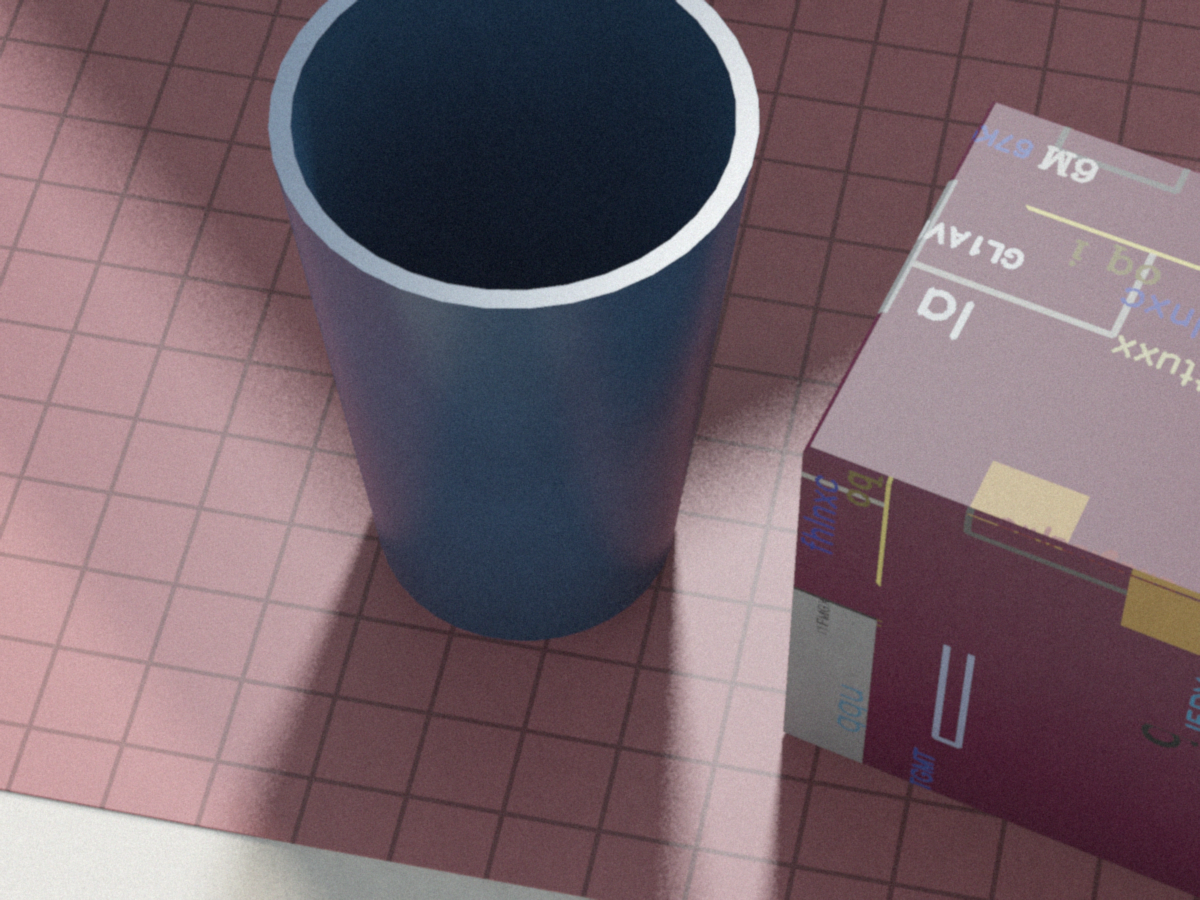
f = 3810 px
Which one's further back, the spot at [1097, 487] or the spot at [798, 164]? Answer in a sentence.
Depth comparison of the spot at [1097, 487] and the spot at [798, 164]: the farther is the spot at [798, 164].
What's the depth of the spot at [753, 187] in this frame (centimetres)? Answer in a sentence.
In this image, the depth of the spot at [753, 187] is roughly 64.4cm.
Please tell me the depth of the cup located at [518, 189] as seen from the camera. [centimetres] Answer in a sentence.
The estimated depth of the cup located at [518, 189] from the camera is 57.9cm.
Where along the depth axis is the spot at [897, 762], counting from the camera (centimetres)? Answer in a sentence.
The estimated depth of the spot at [897, 762] from the camera is 57.3cm.
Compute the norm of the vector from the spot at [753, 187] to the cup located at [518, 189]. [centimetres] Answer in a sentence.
The spot at [753, 187] and the cup located at [518, 189] are 7.6cm apart.
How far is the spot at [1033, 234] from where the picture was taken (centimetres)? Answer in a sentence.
The depth of the spot at [1033, 234] is 54.2cm.
